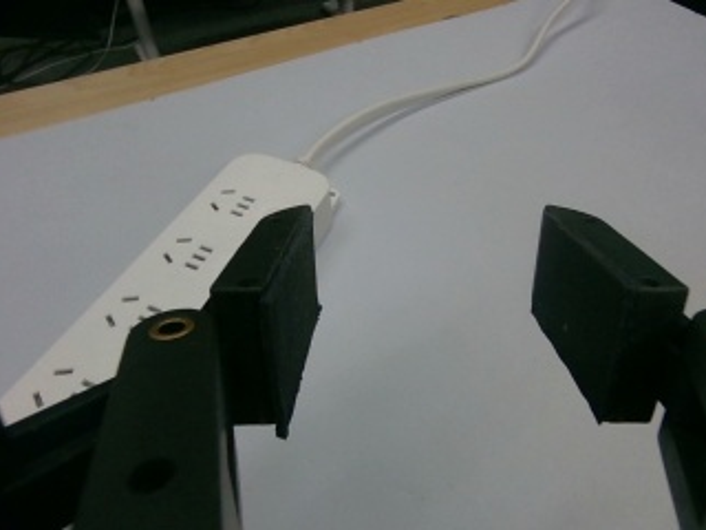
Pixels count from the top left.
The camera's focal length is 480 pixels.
viewer distance to the spot at pixel (479, 252): 30 centimetres
the spot at pixel (336, 153) z-depth: 36 centimetres
the spot at pixel (689, 259) or the spot at pixel (95, 330) in front: The spot at pixel (95, 330)
camera range to the spot at pixel (60, 69): 164 centimetres
the spot at pixel (336, 361) z distance from camera: 25 centimetres
the spot at pixel (504, 32) camera range: 49 centimetres
dist the spot at pixel (689, 259) to the spot at pixel (95, 330): 35 centimetres
